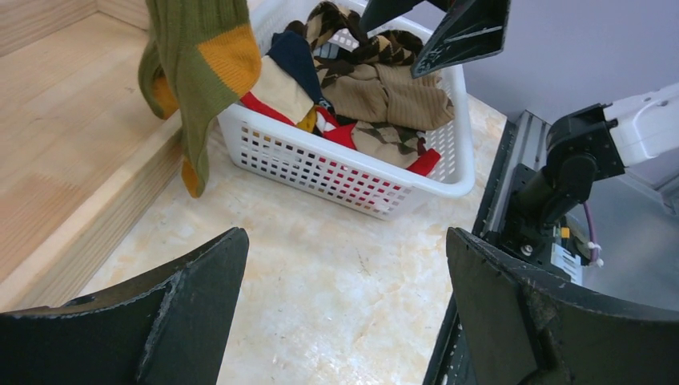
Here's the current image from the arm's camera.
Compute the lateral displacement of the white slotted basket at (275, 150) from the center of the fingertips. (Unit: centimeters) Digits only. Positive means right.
-6.4

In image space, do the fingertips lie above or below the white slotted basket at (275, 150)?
below

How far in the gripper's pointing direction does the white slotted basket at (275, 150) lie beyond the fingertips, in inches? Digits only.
6.0

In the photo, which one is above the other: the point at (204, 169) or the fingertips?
the point at (204, 169)

